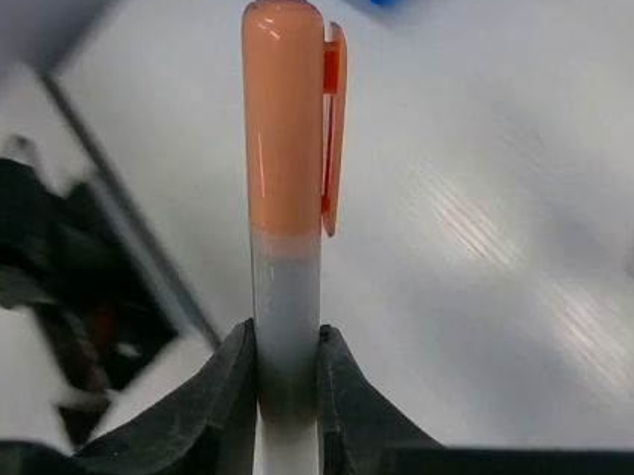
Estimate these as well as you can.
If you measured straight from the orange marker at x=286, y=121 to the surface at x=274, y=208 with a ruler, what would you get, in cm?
Roughly 1.8 centimetres in a straight line.
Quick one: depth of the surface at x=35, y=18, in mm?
615 millimetres from the camera.
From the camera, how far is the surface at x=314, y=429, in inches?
Its depth is about 5.6 inches.
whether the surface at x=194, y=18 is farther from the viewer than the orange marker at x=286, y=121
yes
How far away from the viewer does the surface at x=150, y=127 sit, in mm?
Looks like 519 millimetres.
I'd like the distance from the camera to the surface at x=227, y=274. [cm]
Approximately 43.1 centimetres.
